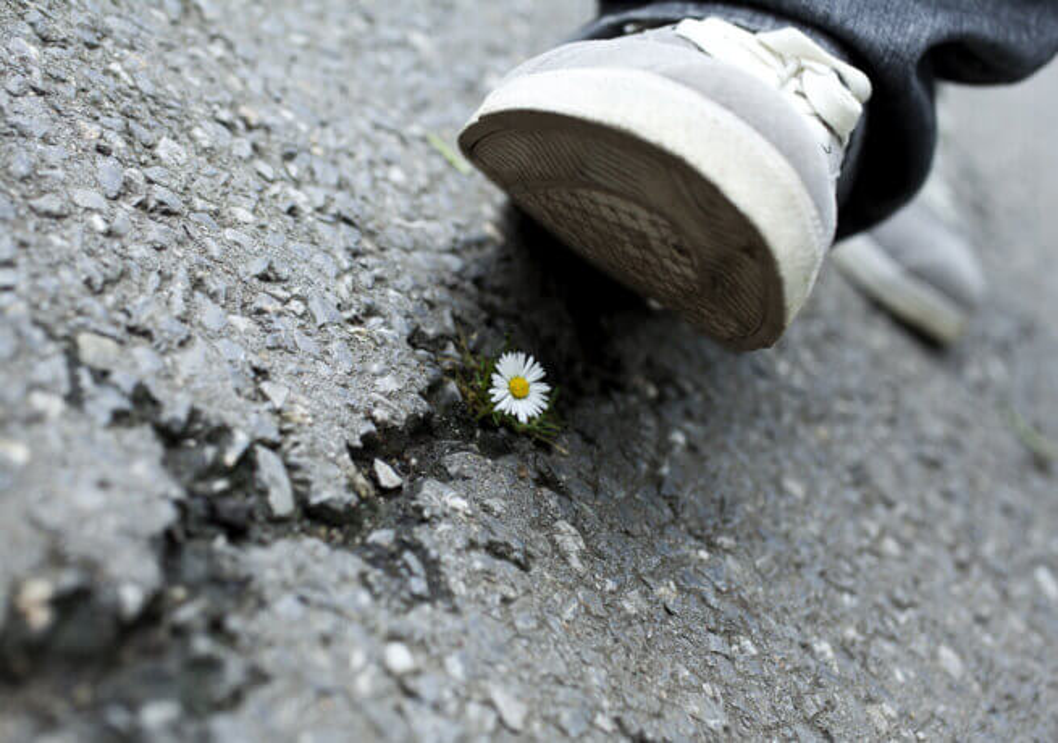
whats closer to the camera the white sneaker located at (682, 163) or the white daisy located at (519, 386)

The white sneaker.

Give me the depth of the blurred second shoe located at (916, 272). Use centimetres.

62.3 cm.

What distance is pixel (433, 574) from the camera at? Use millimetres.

340 mm.

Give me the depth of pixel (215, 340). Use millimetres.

350 mm.

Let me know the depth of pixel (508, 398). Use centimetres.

39.3 cm.

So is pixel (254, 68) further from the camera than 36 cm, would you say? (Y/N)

Y.

